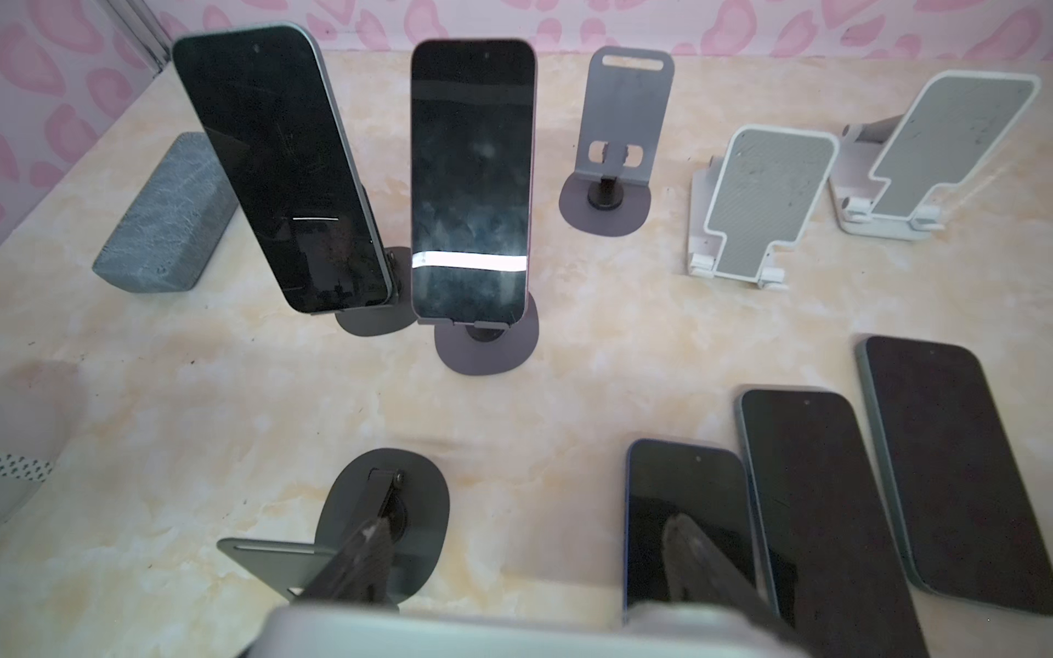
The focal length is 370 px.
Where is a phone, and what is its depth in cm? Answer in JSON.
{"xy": [254, 78], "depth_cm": 18.6}
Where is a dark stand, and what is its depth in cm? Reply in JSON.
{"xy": [371, 321], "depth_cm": 29.9}
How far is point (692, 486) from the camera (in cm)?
22.4
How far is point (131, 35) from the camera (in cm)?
51.6
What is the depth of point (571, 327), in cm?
28.7
